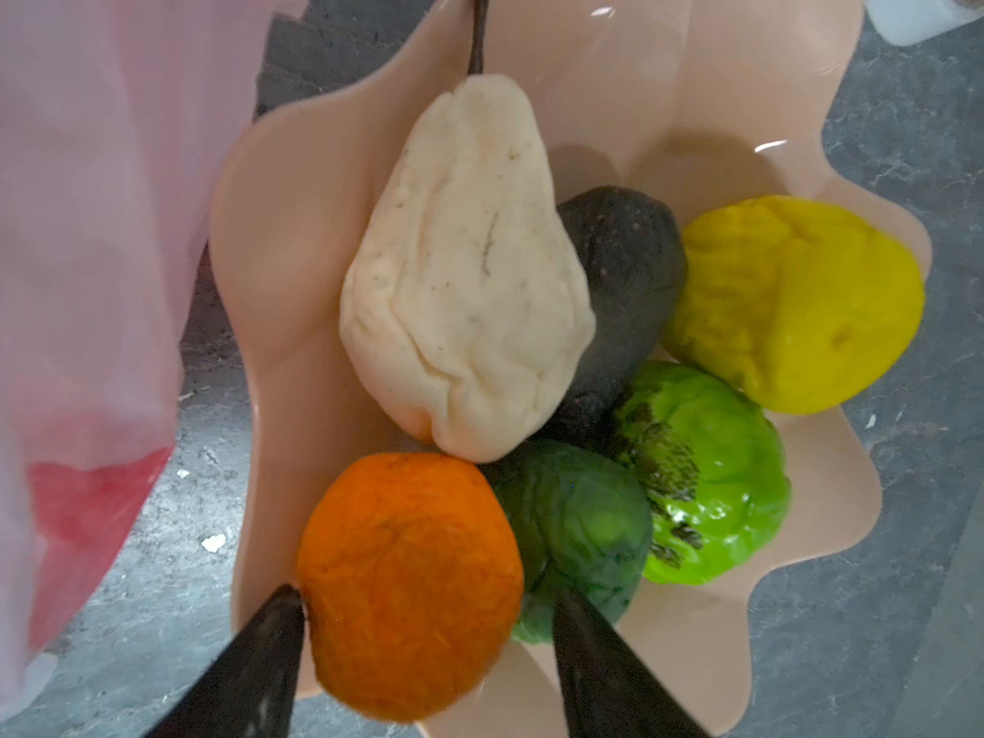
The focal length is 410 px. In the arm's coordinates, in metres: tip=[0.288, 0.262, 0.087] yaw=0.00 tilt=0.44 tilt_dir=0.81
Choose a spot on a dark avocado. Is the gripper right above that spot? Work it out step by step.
Dark avocado: pixel (626, 288)
Where the gripper would land: (427, 605)
Error right in the image ≈ 0.069 m
Error up in the image ≈ 0.068 m
Image right, in the arm's axes = (cos(yaw), sin(yaw)) = (cos(0.00), sin(0.00)) = (1.000, 0.000)
Image up, in the arm's axes = (-sin(yaw), cos(yaw)) = (0.000, 1.000)
Move = error right × image right + error up × image up = 0.069 × (1.000, 0.000) + 0.068 × (0.000, 1.000) = (0.069, 0.068) m
Goal = tip + move = (0.288, 0.262) + (0.069, 0.068) = (0.357, 0.330) m
Distance to move = √(0.069² + 0.068²) = 0.097 m
Lined up (within 0.02 m)? 0.097 ≥ 0.02, so no
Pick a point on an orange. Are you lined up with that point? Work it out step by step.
Orange: pixel (409, 588)
Where the gripper would land: (427, 605)
Error right in the image ≈ -0.006 m
Error up in the image ≈ 0.010 m
Image right, in the arm's axes = (cos(yaw), sin(yaw)) = (cos(0.00), sin(0.00)) = (1.000, 0.000)
Image up, in the arm's axes = (-sin(yaw), cos(yaw)) = (0.000, 1.000)
Move = error right × image right + error up × image up = -0.006 × (1.000, 0.000) + 0.010 × (0.000, 1.000) = (-0.006, 0.010) m
Goal = tip + move = (0.288, 0.262) + (-0.006, 0.010) = (0.282, 0.272) m
Distance to move = √((-0.006)² + 0.010²) = 0.012 m
Lined up (within 0.02 m)? 0.012 < 0.02, so yes
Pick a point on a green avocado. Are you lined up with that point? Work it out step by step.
Green avocado: pixel (575, 531)
Where the gripper would land: (427, 605)
Error right in the image ≈ 0.039 m
Error up in the image ≈ 0.011 m
Image right, in the arm's axes = (cos(yaw), sin(yaw)) = (cos(0.00), sin(0.00)) = (1.000, 0.000)
Image up, in the arm's axes = (-sin(yaw), cos(yaw)) = (0.000, 1.000)
Move = error right × image right + error up × image up = 0.039 × (1.000, 0.000) + 0.011 × (0.000, 1.000) = (0.039, 0.011) m
Goal = tip + move = (0.288, 0.262) + (0.039, 0.011) = (0.327, 0.273) m
Distance to move = √(0.039² + 0.011²) = 0.041 m
Lined up (within 0.02 m)? 0.041 ≥ 0.02, so no
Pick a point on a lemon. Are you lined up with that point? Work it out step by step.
Lemon: pixel (793, 300)
Where the gripper would land: (427, 605)
Error right in the image ≈ 0.111 m
Error up in the image ≈ 0.064 m
Image right, in the arm's axes = (cos(yaw), sin(yaw)) = (cos(0.00), sin(0.00)) = (1.000, 0.000)
Image up, in the arm's axes = (-sin(yaw), cos(yaw)) = (0.000, 1.000)
Move = error right × image right + error up × image up = 0.111 × (1.000, 0.000) + 0.064 × (0.000, 1.000) = (0.111, 0.064) m
Goal = tip + move = (0.288, 0.262) + (0.111, 0.064) = (0.399, 0.326) m
Distance to move = √(0.111² + 0.064²) = 0.128 m
Lined up (within 0.02 m)? 0.128 ≥ 0.02, so no
